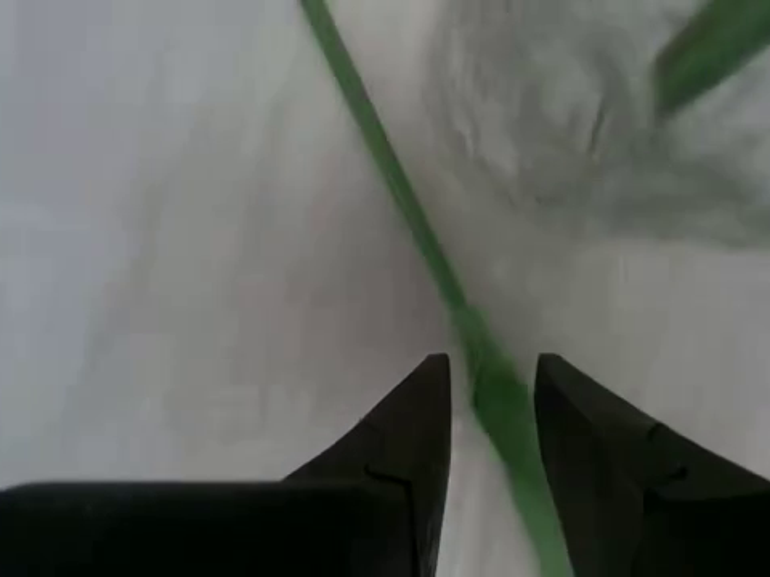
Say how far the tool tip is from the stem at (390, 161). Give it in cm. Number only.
5.3
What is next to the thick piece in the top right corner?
A see-through, blurry object
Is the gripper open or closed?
The gripper is open.
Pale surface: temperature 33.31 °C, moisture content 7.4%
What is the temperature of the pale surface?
The temperature of the pale surface is 33.31 °C.
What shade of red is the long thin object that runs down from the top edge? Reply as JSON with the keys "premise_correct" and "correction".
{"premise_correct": false, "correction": "The long thin object is green, not red."}
